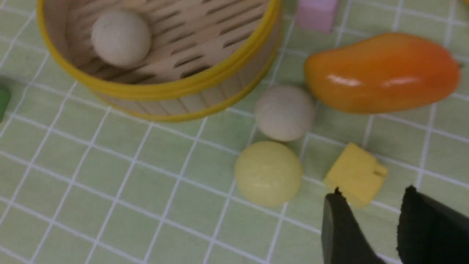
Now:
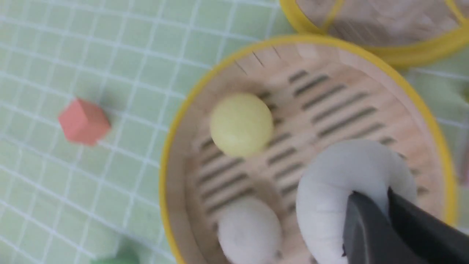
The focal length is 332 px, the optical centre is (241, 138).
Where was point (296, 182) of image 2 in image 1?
[169, 11]
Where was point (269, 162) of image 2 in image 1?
[148, 1]
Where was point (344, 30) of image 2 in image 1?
out of view
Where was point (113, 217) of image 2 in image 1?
out of view
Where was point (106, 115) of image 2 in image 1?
out of view
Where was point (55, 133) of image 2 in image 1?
out of view
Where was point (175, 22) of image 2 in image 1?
out of view
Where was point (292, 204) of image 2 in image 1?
[163, 26]
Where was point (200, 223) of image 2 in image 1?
[79, 44]
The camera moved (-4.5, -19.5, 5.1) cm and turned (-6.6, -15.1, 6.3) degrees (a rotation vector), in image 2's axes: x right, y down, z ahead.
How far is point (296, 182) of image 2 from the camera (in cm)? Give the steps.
Same point in image 1: (169, 11)
Lens distortion: small
Corrected for the turn = (169, 11) rotated by (6.6, 15.1, -6.3) degrees = (240, -27)
Disparity in y = -27 - 182 = -209 px
Pixels from centre = -27 - 138 = -165 px
Depth = (focal length * move down - pixels from centre * move ahead) / disparity = (332 * (-19.5) - (-165) * 5.1) / (-209) = (-6474 - (-841.5)) / (-209) = -5632.5 / (-209) = 26.9 cm
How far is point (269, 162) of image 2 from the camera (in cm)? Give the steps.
Same point in image 1: (148, 1)
Lens distortion: small
Corrected for the turn = (148, 1) rotated by (6.6, 15.1, -6.3) degrees = (219, -32)
Disparity in y = -32 - 162 = -194 px
Pixels from centre = -32 - 138 = -170 px
Depth = (focal length * move down - pixels from centre * move ahead) / disparity = (332 * (-19.5) - (-170) * 5.1) / (-194) = (-6474 - (-867)) / (-194) = -5607 / (-194) = 28.9 cm
